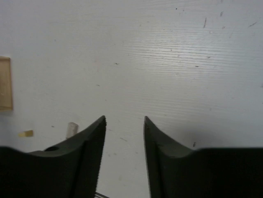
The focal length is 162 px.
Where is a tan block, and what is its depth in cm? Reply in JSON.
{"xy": [25, 133], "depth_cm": 43.3}
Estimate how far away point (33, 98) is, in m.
0.435
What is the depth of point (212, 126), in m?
0.264
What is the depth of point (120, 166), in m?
0.342
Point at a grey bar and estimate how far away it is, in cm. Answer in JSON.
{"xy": [71, 129], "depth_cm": 37.4}
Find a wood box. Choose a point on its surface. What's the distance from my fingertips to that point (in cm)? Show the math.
Where the fingertips would meet: pixel (124, 119), depth ≈ 14.9 cm
Wood box: pixel (5, 83), depth ≈ 47.9 cm
Forward = object depth - fingertip depth = 47.9 - 14.9 = 33.0 cm
Right of the fingertips ≈ -37.5 cm
Down from the fingertips ≈ -7.2 cm
Total distance = sqrt(forward^2 + right^2 + down^2) = sqrt(33.0^2 + (-37.5)^2 + (-7.2)^2) = 50.5 cm
